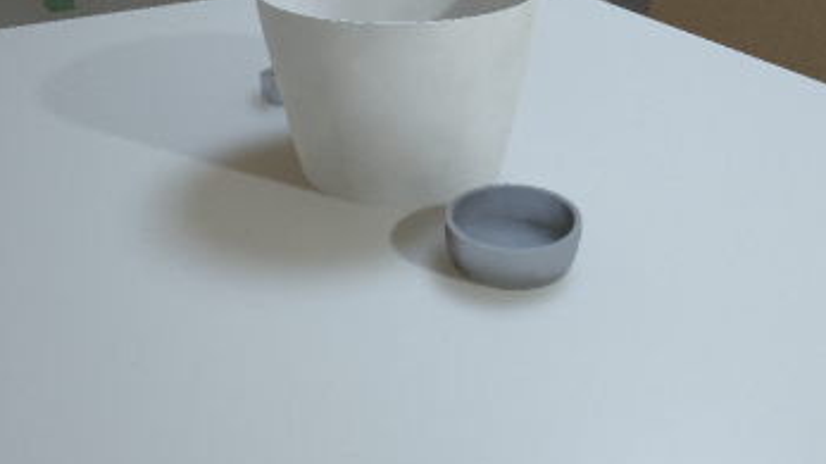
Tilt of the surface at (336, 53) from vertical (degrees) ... 8
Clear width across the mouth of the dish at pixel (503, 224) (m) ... 0.057
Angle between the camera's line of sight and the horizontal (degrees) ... 31
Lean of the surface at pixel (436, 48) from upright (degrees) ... 7
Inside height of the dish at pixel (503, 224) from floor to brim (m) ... 0.016
